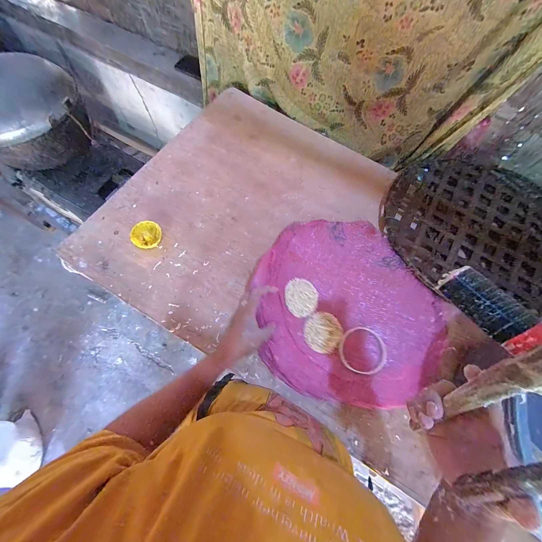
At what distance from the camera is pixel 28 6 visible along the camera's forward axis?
976 millimetres

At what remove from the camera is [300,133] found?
26.76 inches

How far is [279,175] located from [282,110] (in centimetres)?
25.5

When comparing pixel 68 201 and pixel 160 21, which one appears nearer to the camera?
pixel 160 21

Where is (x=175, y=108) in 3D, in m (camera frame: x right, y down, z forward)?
(-0.401, -0.682, 0.989)

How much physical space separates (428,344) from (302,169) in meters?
0.518

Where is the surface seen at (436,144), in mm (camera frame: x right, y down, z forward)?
(429, -327, 613)

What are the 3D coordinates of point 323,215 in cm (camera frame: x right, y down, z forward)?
(13.2, -14.1, 59.7)

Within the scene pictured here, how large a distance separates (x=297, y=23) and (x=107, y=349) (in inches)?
65.55

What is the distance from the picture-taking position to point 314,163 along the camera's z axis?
2.148 ft

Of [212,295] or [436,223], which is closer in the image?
[212,295]

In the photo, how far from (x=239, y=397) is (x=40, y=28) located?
1.834 m

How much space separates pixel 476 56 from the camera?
0.454m

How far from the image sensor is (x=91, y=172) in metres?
1.051

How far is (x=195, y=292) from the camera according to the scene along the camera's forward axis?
51.0cm

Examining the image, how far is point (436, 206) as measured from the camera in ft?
1.996

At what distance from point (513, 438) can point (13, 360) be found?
206.5cm

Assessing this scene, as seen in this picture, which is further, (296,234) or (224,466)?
(296,234)

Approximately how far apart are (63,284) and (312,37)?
1749 millimetres

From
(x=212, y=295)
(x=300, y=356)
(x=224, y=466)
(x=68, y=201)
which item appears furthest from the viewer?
(x=68, y=201)

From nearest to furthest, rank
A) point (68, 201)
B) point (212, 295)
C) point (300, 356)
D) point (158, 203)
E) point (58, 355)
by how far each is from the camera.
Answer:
point (300, 356)
point (212, 295)
point (158, 203)
point (68, 201)
point (58, 355)

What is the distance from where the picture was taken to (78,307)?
56.39 inches

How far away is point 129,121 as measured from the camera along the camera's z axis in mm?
1188
